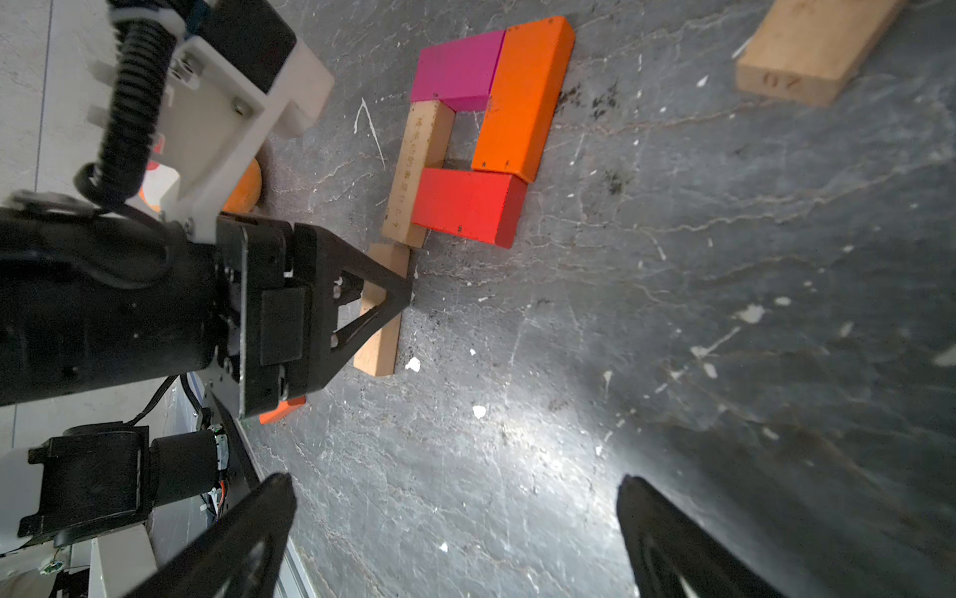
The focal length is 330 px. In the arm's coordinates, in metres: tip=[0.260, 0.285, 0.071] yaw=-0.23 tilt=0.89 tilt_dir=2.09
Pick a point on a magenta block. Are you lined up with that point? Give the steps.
Magenta block: at (458, 71)
Where the gripper would land if lowered vertically: (557, 445)
Error right in the picture ≈ -0.038 m
Error up in the picture ≈ 0.172 m
Picture right, in the arm's axes = (cos(yaw), sin(yaw)) = (cos(-0.23), sin(-0.23)) = (0.974, -0.228)
Picture up, in the arm's axes = (-sin(yaw), cos(yaw)) = (0.228, 0.974)
Move = error right * picture right + error up * picture up = -0.038 * (0.974, -0.228) + 0.172 * (0.228, 0.974) = (0.002, 0.176) m
New position = tip + move = (0.260, 0.285) + (0.002, 0.176) = (0.262, 0.461) m
Distance to move = sqrt(0.002^2 + 0.176^2) = 0.176 m
Lined up (within 0.02 m)? 0.176 >= 0.02, so no
